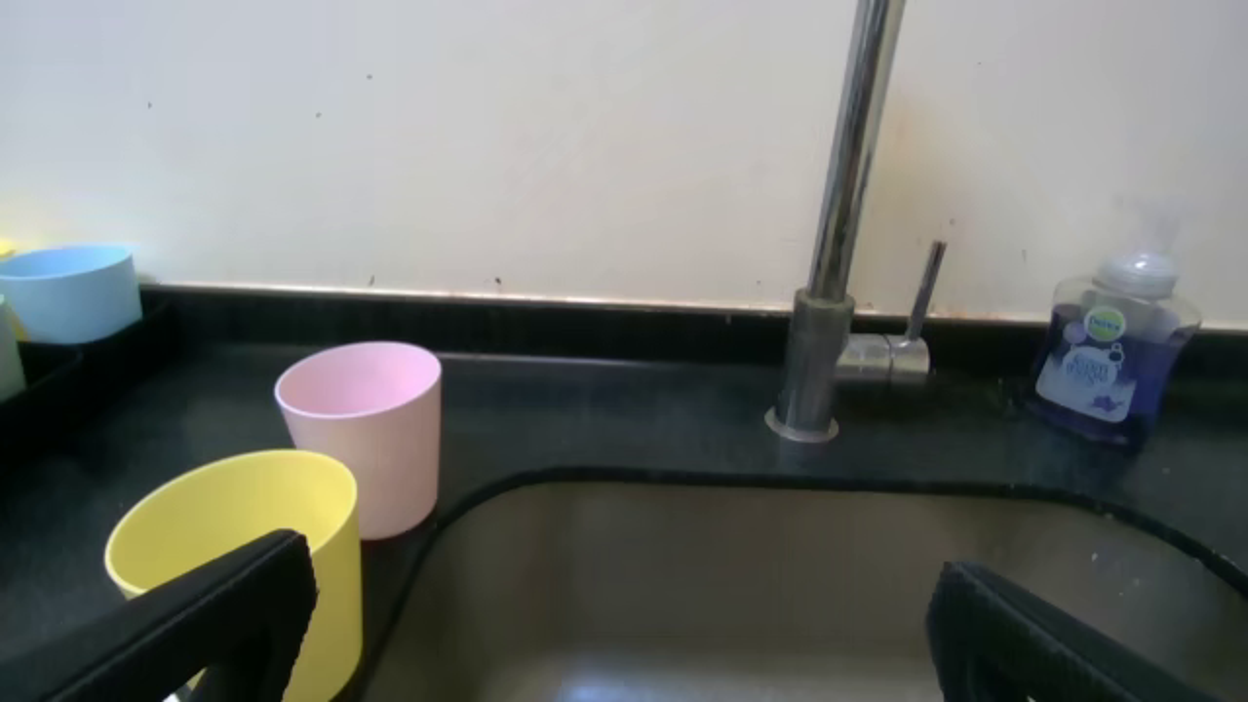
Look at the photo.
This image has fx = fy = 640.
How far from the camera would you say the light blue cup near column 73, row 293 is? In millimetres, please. 422 mm
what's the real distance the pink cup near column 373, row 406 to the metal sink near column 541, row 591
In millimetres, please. 164 mm
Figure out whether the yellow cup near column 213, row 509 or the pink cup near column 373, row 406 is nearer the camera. the yellow cup
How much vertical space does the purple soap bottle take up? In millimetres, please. 111 mm
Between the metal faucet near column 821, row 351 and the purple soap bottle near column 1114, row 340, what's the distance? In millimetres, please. 198 mm
